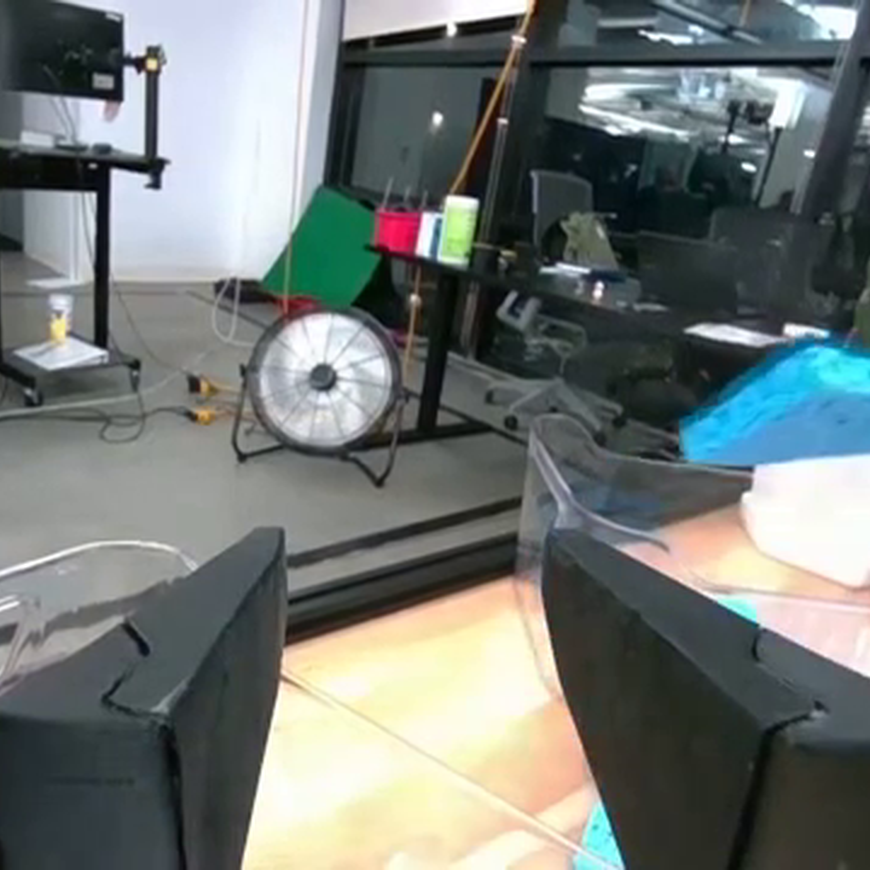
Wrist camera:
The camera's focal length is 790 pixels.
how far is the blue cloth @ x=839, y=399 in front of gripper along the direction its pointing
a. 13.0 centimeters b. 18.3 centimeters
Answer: a
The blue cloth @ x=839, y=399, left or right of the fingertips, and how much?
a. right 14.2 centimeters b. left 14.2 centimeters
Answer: a
